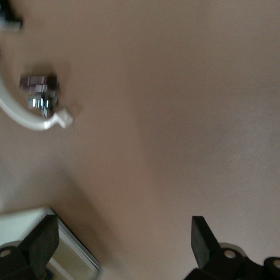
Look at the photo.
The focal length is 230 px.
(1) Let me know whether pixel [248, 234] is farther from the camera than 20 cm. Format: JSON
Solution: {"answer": true}
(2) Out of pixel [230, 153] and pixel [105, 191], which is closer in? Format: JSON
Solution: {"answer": "pixel [230, 153]"}
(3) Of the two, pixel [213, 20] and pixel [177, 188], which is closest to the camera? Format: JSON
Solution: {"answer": "pixel [213, 20]"}
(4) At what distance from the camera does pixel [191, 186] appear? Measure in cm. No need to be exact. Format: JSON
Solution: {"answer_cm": 40}
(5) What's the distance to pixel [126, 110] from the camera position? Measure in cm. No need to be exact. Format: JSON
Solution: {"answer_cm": 36}
